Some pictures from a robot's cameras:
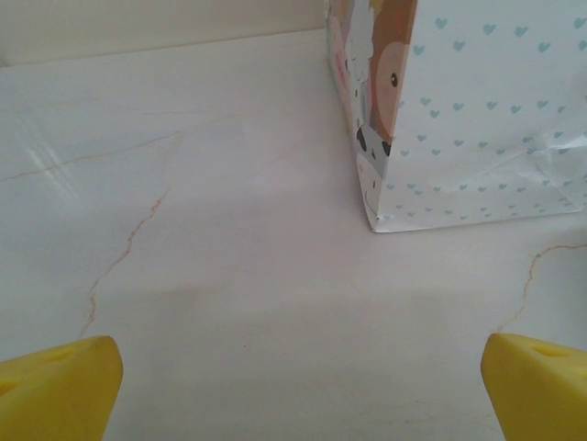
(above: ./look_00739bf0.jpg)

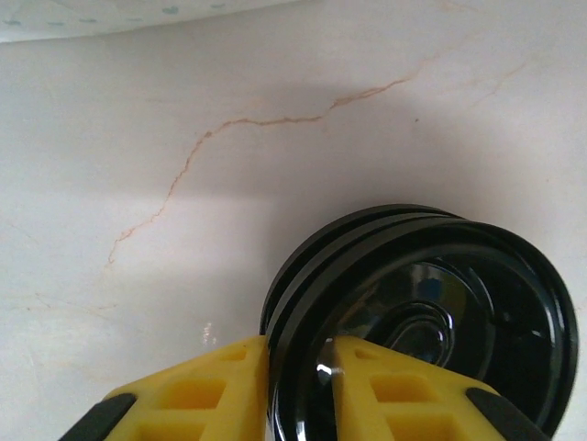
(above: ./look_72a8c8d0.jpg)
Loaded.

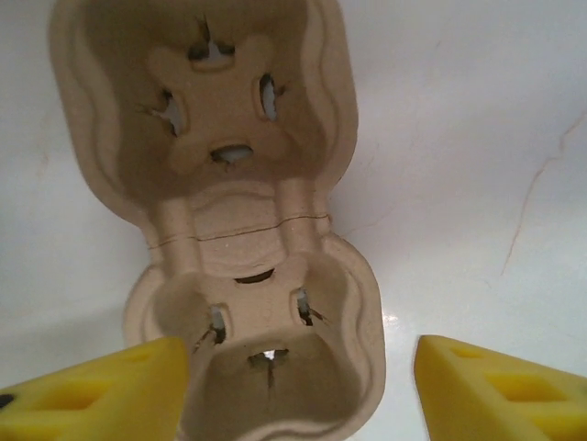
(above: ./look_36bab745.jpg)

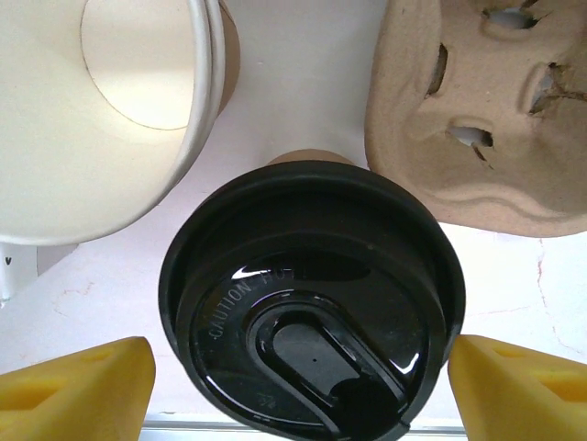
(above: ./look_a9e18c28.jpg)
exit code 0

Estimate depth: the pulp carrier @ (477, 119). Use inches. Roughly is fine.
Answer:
That's 6 inches.
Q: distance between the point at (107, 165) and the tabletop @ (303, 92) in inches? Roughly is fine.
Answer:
Looks like 4 inches.
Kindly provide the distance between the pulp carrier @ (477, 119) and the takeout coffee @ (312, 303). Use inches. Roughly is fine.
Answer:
Close to 5 inches.
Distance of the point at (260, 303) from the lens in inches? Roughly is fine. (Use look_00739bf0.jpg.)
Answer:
Looks like 7 inches.
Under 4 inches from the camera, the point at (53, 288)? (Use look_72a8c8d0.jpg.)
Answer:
no
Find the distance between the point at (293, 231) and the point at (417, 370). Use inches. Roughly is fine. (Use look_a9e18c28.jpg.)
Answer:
It's about 2 inches.
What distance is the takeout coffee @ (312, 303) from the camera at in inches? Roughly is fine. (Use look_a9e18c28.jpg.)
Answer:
3 inches.
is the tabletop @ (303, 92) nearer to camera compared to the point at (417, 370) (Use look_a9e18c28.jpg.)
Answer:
no
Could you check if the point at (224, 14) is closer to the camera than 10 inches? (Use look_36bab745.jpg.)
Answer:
yes
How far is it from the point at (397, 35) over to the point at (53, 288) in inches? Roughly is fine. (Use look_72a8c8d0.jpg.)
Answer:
I get 6 inches.
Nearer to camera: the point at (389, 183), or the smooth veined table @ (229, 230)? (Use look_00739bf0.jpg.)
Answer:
That would be the point at (389, 183).
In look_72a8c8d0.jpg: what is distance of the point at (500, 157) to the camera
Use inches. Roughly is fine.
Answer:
5 inches, roughly.
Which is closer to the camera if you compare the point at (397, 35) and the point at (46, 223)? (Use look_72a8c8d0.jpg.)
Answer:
The point at (397, 35) is nearer.
